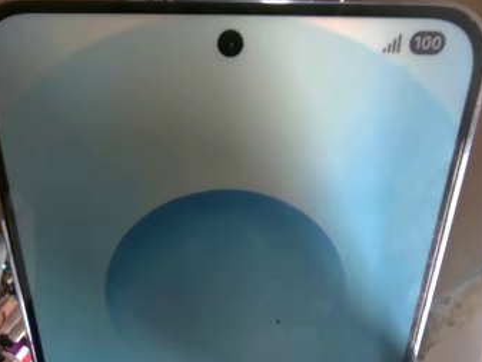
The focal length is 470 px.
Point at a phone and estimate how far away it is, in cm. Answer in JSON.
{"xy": [229, 136], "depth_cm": 6.6}
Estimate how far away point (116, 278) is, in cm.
7.5
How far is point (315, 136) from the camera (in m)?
0.066
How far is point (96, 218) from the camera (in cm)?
7.1
